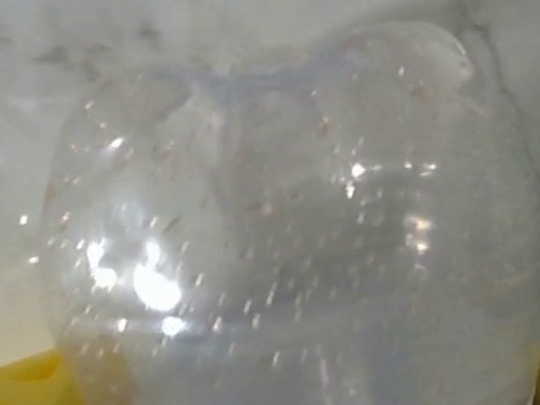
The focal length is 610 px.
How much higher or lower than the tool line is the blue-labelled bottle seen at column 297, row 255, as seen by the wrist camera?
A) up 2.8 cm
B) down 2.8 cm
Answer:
A
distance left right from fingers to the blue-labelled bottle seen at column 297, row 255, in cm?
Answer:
left 0.3 cm
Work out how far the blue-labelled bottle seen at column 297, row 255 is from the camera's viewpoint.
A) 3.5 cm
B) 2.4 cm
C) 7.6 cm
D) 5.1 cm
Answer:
C
